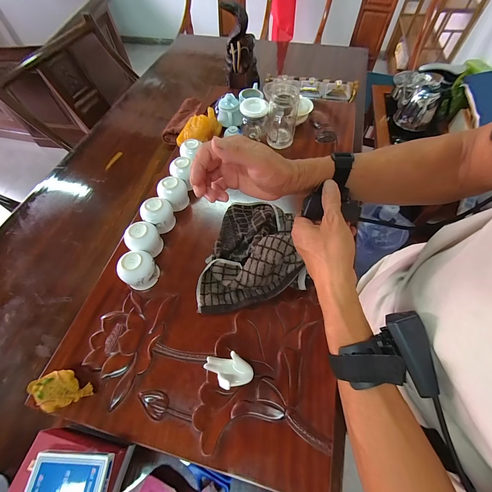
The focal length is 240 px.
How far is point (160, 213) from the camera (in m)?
0.51
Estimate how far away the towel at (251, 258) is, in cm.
50.2
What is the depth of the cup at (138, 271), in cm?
47.6
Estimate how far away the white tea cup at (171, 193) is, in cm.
57.2
